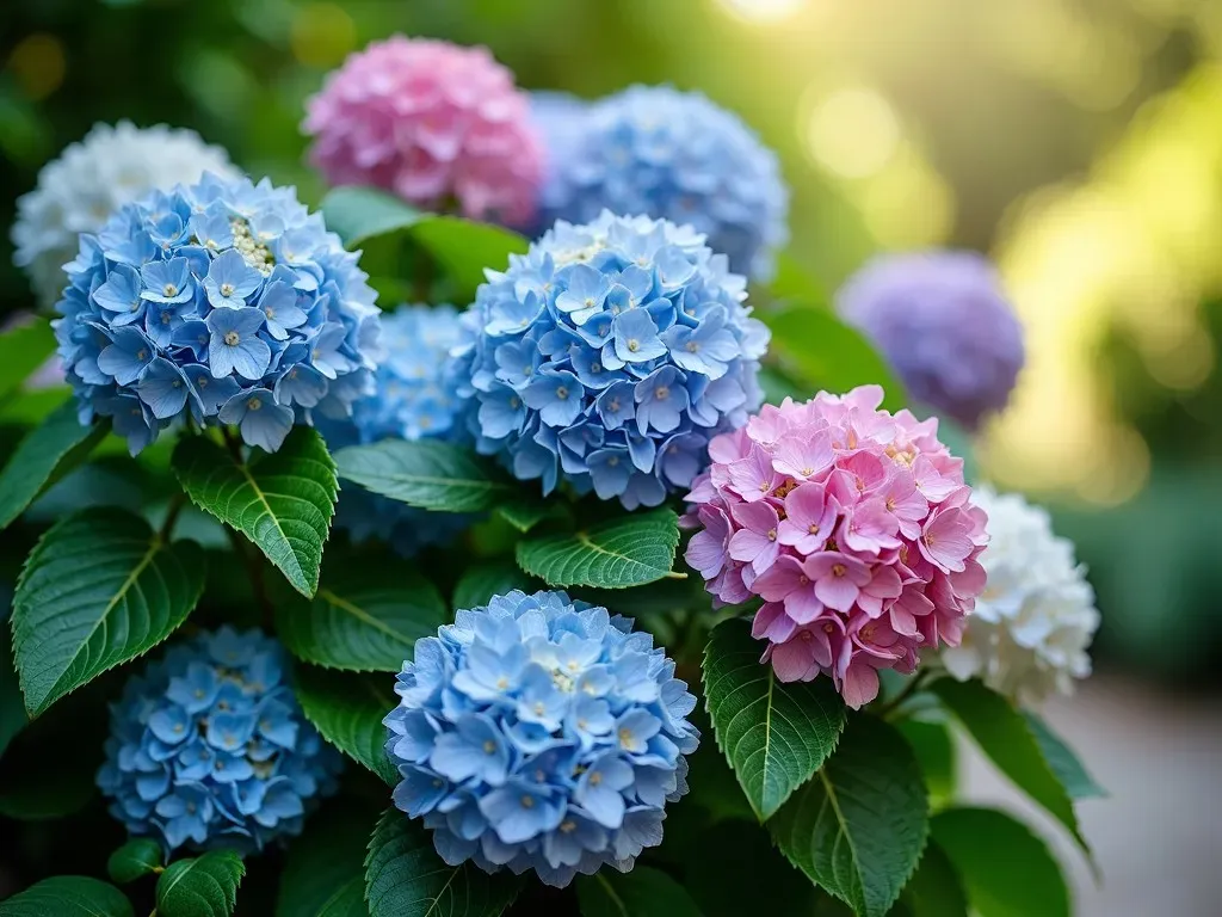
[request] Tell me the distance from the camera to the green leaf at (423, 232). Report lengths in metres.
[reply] 0.941 metres
